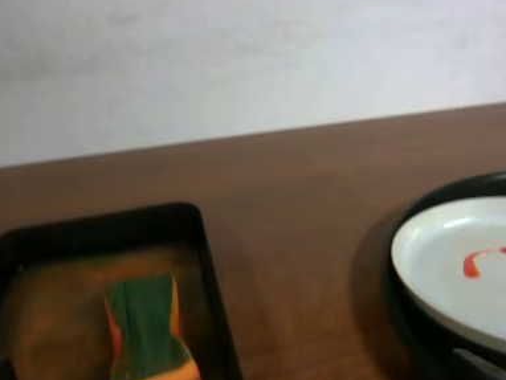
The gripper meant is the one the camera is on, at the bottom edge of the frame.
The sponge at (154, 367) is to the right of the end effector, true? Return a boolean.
False
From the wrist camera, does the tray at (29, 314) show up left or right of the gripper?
Left.
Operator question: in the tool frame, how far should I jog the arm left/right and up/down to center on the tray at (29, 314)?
16.2 cm left / 14.4 cm down.
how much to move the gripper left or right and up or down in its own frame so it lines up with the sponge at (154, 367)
4.7 cm left / 12.2 cm down.
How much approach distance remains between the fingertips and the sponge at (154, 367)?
Approx. 12.7 cm.
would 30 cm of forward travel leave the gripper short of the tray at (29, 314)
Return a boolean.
False
